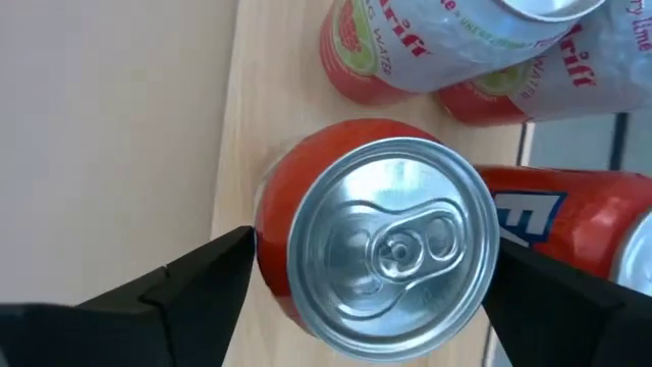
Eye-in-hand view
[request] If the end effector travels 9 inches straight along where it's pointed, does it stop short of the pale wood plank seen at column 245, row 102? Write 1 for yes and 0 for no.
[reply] 0
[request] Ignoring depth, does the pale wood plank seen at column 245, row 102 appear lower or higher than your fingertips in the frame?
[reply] Higher.
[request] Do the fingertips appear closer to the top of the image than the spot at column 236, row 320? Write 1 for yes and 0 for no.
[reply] 1.
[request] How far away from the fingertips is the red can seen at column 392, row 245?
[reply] ~1.2 inches.
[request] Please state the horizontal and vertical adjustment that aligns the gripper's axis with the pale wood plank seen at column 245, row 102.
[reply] Left 2.3 inches and up 1.3 inches.
